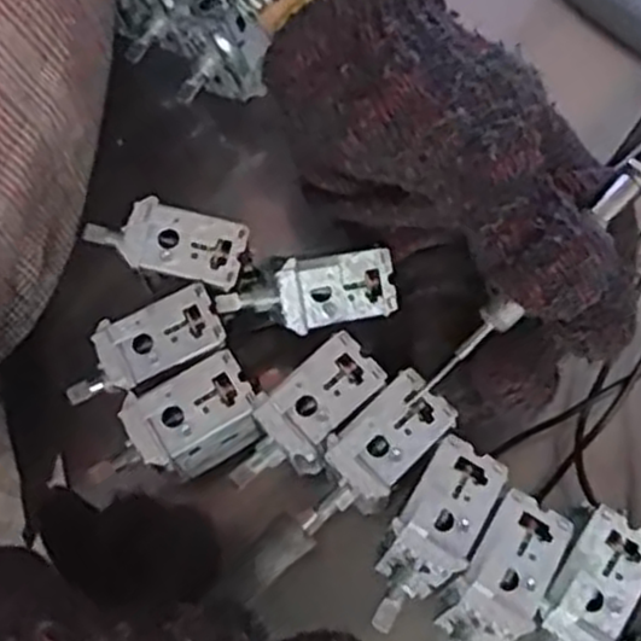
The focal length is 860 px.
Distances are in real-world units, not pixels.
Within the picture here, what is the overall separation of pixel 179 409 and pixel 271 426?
2.9 cm

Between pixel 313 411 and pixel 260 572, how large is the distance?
0.161ft

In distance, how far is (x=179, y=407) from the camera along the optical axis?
264 millimetres

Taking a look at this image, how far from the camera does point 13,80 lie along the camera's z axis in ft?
0.76

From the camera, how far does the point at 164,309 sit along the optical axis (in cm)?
27.2

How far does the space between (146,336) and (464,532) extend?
0.372ft

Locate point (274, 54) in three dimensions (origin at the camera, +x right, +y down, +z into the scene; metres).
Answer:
(-0.015, -0.086, 0.278)

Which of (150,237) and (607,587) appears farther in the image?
(150,237)

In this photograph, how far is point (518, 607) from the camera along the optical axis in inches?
9.41

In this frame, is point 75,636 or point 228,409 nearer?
point 75,636

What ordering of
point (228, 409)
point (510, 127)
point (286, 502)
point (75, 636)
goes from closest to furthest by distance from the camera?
point (75, 636) < point (510, 127) < point (228, 409) < point (286, 502)

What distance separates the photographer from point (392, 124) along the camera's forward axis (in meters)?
0.25

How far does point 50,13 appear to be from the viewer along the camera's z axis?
0.789ft

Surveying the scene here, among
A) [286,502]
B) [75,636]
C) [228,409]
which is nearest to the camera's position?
[75,636]

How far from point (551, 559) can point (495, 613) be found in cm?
2.4

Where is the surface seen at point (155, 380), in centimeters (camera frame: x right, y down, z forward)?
(-5.1, 1.8, 26.6)

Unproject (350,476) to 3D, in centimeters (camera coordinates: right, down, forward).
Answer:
(0.9, 4.6, 25.3)

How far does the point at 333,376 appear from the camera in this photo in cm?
26.5

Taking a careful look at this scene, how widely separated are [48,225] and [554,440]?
0.20 metres

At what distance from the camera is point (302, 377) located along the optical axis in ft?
0.86

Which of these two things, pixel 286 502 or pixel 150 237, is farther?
pixel 286 502

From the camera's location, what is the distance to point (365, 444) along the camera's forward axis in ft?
0.84

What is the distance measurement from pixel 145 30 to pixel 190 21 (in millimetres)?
29
